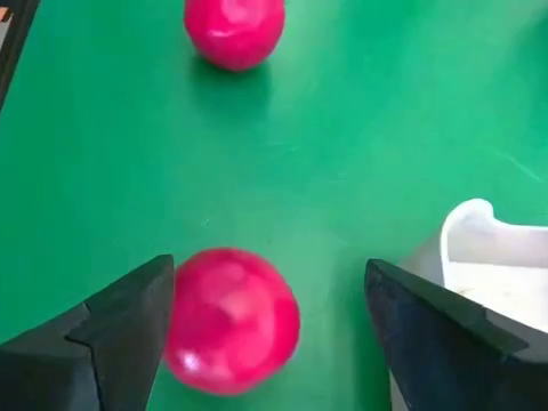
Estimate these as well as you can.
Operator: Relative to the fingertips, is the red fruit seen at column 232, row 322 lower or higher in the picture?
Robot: Lower.
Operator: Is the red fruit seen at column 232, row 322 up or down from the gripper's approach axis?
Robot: down
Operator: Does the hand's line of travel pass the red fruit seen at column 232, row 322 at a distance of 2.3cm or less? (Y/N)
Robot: N.
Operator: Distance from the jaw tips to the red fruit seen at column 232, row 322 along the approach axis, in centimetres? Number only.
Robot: 3
